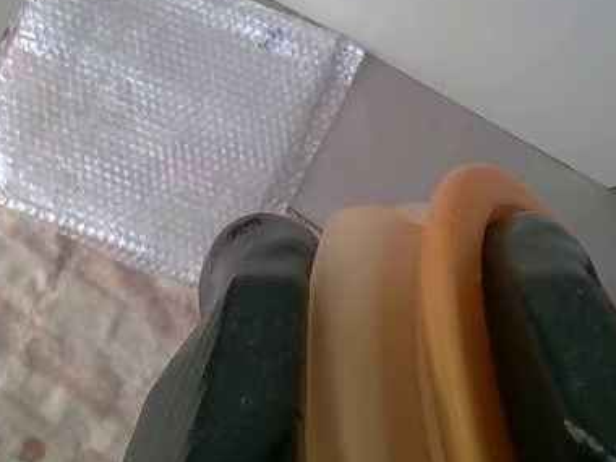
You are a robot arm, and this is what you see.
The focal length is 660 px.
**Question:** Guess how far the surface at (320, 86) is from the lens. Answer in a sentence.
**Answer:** Relative to the camera, the surface at (320, 86) sits at a depth of 640 millimeters.

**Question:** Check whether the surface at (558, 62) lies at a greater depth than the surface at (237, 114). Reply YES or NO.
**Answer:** NO.

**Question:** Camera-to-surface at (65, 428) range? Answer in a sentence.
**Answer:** Looking through the camera, the surface at (65, 428) is about 650 millimeters away.

